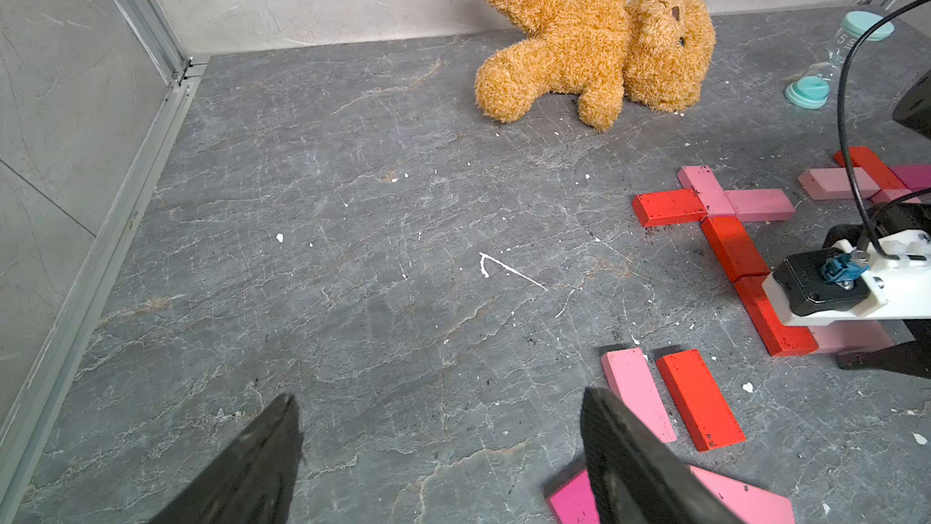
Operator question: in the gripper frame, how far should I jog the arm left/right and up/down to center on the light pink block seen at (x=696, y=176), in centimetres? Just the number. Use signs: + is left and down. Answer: [-27, 6]
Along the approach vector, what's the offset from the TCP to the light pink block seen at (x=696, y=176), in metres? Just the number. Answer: 0.30
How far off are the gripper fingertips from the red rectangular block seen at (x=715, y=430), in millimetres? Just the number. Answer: 268
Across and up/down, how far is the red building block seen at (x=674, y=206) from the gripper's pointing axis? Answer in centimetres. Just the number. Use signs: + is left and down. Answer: [-23, 8]
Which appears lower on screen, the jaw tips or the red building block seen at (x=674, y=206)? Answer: the jaw tips
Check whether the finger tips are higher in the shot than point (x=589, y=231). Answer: no
